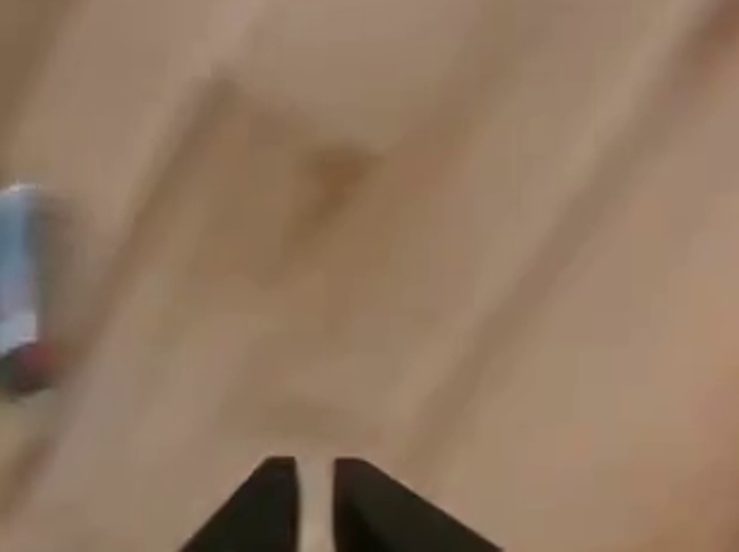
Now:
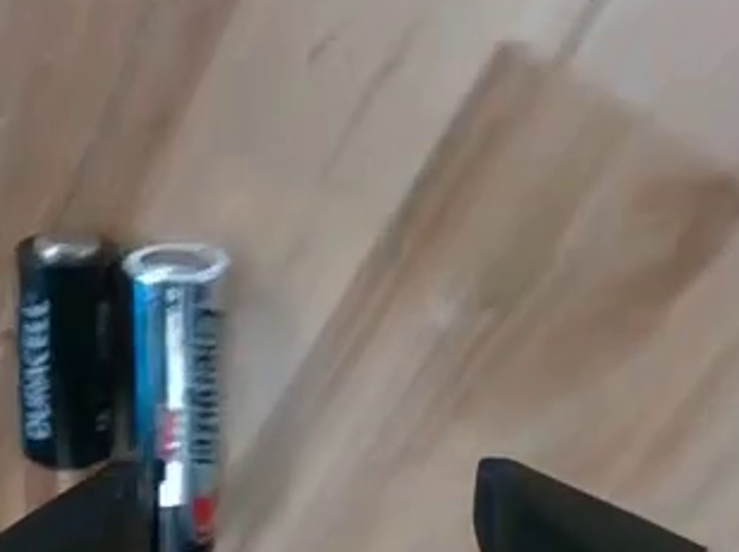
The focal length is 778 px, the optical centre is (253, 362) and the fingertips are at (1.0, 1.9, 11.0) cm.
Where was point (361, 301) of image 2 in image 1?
[139, 226]
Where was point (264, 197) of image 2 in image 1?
[81, 157]
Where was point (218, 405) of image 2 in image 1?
[50, 277]
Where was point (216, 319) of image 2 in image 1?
[50, 225]
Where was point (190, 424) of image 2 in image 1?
[28, 292]
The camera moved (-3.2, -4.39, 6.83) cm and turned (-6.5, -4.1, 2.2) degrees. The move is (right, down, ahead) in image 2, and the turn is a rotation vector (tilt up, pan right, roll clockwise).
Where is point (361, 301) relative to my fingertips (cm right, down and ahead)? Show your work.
Match in image 1: (139, 226)
Lens distortion: small
With the camera's turn undone = (139, 226) rotated by (6.5, 4.1, -2.2) degrees = (186, 138)
Parallax in x = 186 - 361 = -175 px
Pixels from centre = 186 - 253 = -67 px
Depth = (focal length * move right - pixels from centre * move ahead) / parallax = (778 * (-3.2) - (-67) * 6.83) / (-175) = (-2489.6 - (-457.61)) / (-175) = -2031.99 / (-175) = 11.6 cm
Right of the camera = (x - centre x) * depth / focal length = (361 - 253) * 11.6 / 778 = 1.6 cm
Down from the camera = (y - centre y) * depth / focal length = (301 - 362) * 11.6 / 778 = -0.9 cm
From the fingertips = (right, down, depth) - fingertips = (1.6, -0.9, 11.6) - (1.0, 1.9, 11.0) = (0.6, -2.8, 0.6) cm
Between the fingers? no
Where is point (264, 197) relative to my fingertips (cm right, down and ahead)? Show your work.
Match in image 1: (81, 157)
Lens distortion: small
With the camera's turn undone = (81, 157) rotated by (6.5, 4.1, -2.2) degrees = (124, 69)
Parallax in x = 124 - 264 = -140 px
Pixels from centre = 124 - 253 = -129 px
Depth = (focal length * move right - pixels from centre * move ahead) / parallax = (778 * (-3.2) - (-129) * 6.83) / (-140) = (-2489.6 - (-881.07)) / (-140) = -1608.53 / (-140) = 11.5 cm
Right of the camera = (x - centre x) * depth / focal length = (264 - 253) * 11.5 / 778 = 0.2 cm
Down from the camera = (y - centre y) * depth / focal length = (197 - 362) * 11.5 / 778 = -2.4 cm
From the fingertips = (right, down, depth) - fingertips = (0.2, -2.4, 11.5) - (1.0, 1.9, 11.0) = (-0.8, -4.3, 0.5) cm
Between the fingers? no
